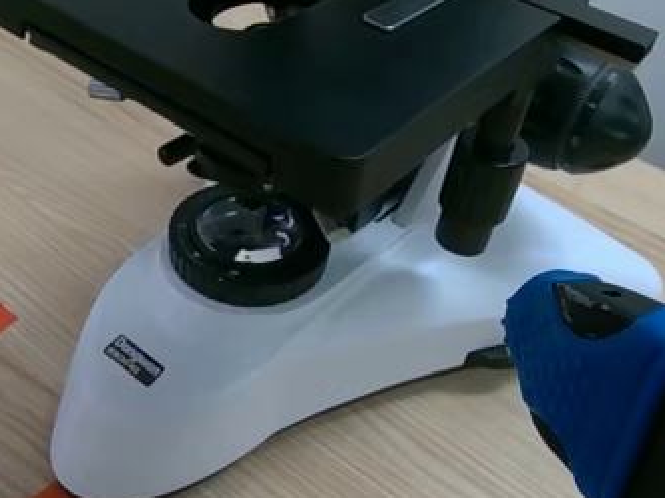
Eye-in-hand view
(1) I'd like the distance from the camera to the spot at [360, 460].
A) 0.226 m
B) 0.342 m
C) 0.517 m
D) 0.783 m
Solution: B
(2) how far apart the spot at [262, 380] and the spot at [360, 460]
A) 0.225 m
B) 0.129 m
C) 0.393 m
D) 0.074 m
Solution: D
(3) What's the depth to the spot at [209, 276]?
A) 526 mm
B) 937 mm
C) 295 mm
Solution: C
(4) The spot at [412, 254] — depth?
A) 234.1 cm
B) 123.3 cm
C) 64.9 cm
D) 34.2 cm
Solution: D
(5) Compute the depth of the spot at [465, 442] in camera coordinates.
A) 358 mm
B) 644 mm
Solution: A
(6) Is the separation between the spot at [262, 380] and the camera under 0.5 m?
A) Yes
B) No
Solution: A
